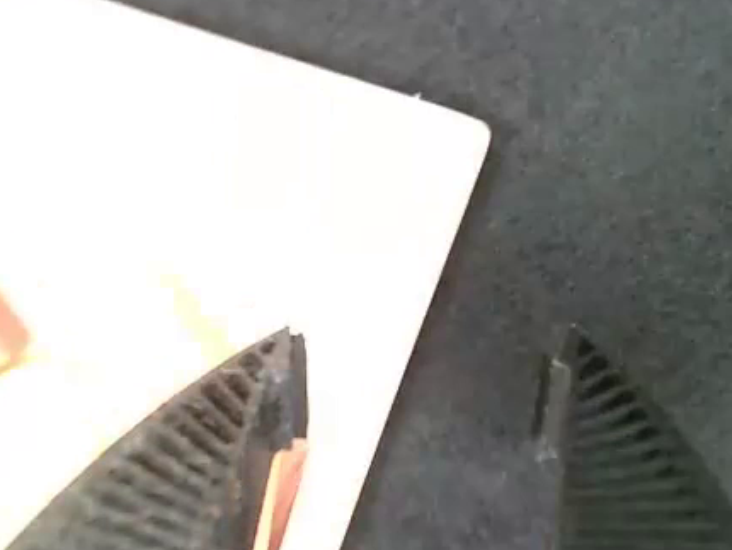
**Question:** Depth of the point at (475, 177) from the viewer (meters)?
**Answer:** Maybe 0.129 meters.

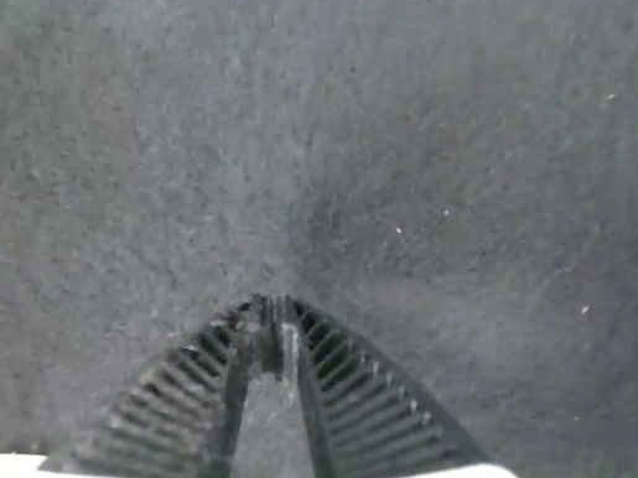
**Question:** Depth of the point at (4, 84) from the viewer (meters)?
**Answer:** Maybe 0.118 meters.

